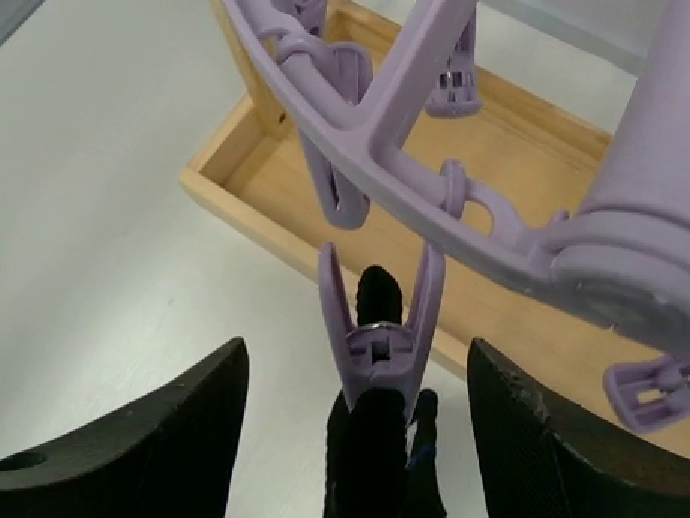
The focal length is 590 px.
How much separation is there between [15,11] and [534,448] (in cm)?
81.1

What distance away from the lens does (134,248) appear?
0.556 metres

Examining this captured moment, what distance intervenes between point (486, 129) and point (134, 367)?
15.16 inches

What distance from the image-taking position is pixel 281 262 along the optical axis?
536mm

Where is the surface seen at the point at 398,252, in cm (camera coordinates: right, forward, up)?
(4.8, 52.1, 0.5)

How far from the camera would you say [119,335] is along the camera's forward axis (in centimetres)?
52.9

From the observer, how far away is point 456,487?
45.5 centimetres

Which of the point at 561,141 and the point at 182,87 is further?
the point at 182,87

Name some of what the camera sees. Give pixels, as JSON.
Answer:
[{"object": "lavender hanger", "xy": [386, 147]}]

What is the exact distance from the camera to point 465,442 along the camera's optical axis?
46.6 centimetres

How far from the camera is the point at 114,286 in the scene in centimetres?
54.6

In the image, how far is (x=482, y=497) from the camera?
17.73 inches

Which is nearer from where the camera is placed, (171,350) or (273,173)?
(171,350)

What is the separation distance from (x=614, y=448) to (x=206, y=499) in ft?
0.231

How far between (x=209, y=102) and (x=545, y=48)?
0.343m

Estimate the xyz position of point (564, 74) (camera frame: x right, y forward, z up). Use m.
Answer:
(0.217, 0.571, 0.182)

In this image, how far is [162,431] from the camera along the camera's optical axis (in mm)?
88

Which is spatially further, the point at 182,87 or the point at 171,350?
the point at 182,87
